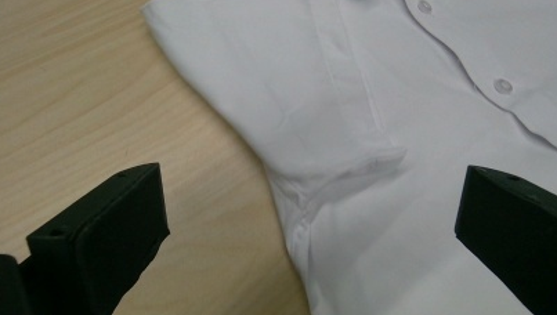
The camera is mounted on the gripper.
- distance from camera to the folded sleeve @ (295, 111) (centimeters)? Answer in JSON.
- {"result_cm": 17}
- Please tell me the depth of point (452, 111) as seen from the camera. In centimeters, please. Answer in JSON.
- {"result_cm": 17}
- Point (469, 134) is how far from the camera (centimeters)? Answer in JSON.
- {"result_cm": 17}
